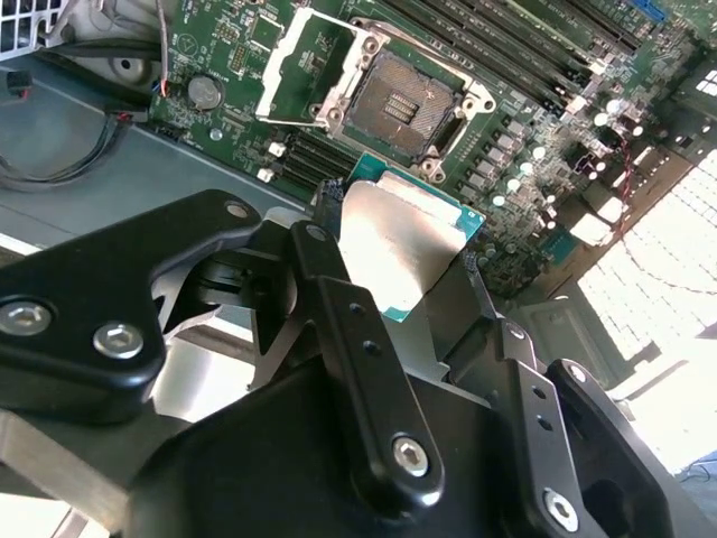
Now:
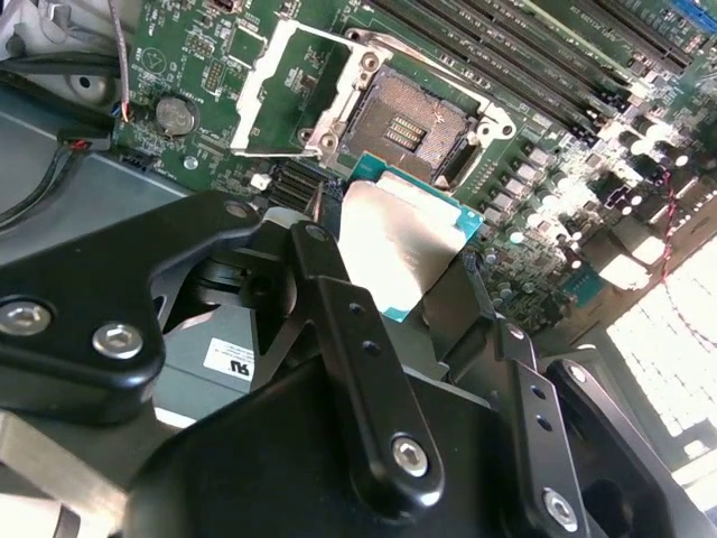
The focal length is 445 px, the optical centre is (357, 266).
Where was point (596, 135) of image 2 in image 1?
[564, 108]
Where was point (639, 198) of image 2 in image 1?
[603, 165]
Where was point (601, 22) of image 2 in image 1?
[564, 12]
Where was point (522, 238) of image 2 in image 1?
[504, 202]
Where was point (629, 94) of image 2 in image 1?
[590, 73]
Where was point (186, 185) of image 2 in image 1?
[211, 155]
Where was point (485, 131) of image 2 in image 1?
[469, 106]
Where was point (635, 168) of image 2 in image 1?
[599, 139]
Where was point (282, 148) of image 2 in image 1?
[295, 121]
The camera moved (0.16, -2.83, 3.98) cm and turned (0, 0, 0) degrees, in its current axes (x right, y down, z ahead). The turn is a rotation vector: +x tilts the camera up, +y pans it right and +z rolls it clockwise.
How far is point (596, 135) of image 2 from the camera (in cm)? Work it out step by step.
Same point in image 1: (564, 108)
Lens distortion: small
Without the rotation = (564, 108) rotated by (0, 0, 0) degrees = (564, 108)
Disparity in x = 564 − 596 = -32 px
Pixels from centre = 564 − 357 = 207 px
Depth = (focal length × move right − pixels from centre × move ahead) ÷ disparity = (445 × 0.16 − 207 × 3.98) ÷ (-32) = (71.2 − 823.86) ÷ (-32) = -752.66 ÷ (-32) = 23.5 cm
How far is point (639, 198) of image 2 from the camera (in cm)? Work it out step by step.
Same point in image 1: (603, 165)
Lens distortion: small
Without the rotation = (603, 165) rotated by (0, 0, 0) degrees = (603, 165)
Disparity in x = 603 − 639 = -36 px
Pixels from centre = 603 − 357 = 246 px
Depth = (focal length × move right − pixels from centre × move ahead) ÷ disparity = (445 × 0.16 − 246 × 3.98) ÷ (-36) = (71.2 − 979.08) ÷ (-36) = -907.88 ÷ (-36) = 25.2 cm
